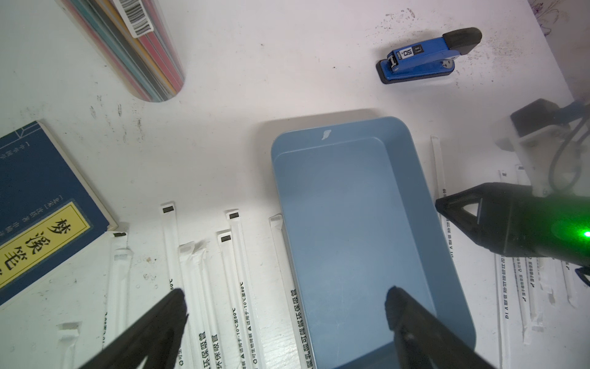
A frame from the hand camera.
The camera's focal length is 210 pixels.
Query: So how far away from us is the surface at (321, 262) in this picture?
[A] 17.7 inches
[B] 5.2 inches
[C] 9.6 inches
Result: [C]
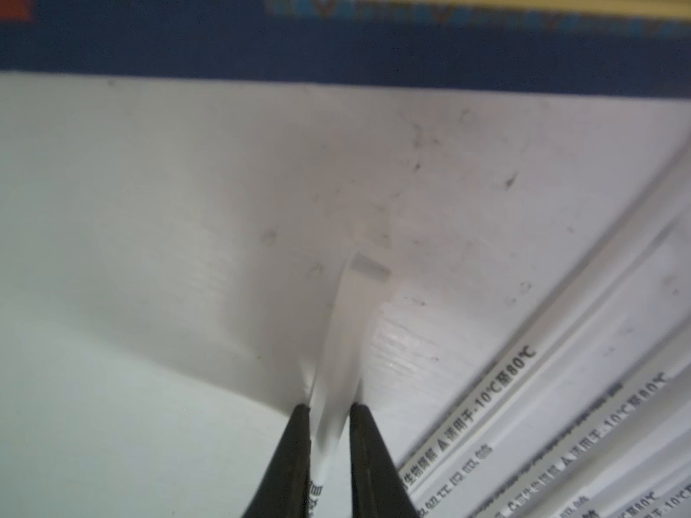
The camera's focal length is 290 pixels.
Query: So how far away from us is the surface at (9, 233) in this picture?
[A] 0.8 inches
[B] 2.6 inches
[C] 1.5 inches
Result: [B]
